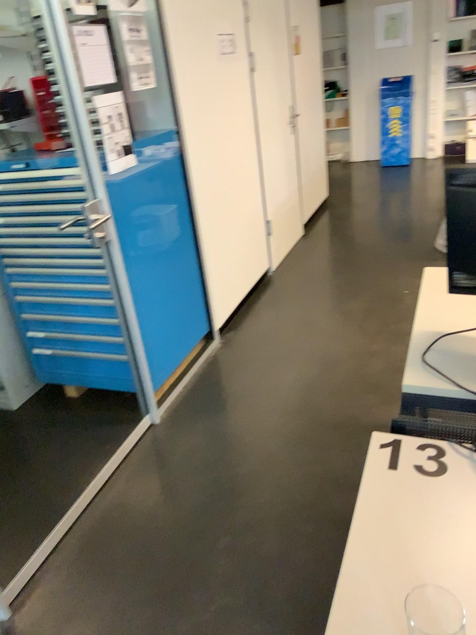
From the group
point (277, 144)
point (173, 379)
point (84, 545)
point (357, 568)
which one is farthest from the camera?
point (277, 144)

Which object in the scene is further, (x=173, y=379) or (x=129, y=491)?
(x=173, y=379)

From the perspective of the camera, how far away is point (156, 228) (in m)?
2.53

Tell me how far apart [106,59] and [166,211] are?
75 cm

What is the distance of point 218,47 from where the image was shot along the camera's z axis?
3.01 meters

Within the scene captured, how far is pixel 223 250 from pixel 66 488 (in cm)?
163

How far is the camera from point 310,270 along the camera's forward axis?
4.09 meters

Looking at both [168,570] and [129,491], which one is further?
[129,491]

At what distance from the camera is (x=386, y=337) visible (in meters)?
3.03

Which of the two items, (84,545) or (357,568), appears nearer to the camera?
(357,568)

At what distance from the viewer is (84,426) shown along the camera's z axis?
2592mm

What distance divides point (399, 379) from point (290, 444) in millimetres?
711

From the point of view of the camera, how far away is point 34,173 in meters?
2.33

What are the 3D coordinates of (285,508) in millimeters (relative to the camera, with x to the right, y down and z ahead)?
(179, 734, 1954)

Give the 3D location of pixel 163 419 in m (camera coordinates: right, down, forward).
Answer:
(-0.35, 0.53, 2.55)

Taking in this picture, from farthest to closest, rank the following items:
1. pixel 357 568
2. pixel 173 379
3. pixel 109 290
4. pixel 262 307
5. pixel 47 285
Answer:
pixel 262 307 > pixel 173 379 > pixel 47 285 > pixel 109 290 > pixel 357 568

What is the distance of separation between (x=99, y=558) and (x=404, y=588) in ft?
4.42

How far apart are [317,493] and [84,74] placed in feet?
5.89

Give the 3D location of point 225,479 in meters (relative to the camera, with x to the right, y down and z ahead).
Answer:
(-0.05, 0.68, 2.14)

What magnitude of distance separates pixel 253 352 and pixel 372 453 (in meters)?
1.95

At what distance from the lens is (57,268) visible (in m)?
2.52

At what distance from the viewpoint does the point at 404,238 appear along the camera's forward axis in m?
4.53

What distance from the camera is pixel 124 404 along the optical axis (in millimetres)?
2723
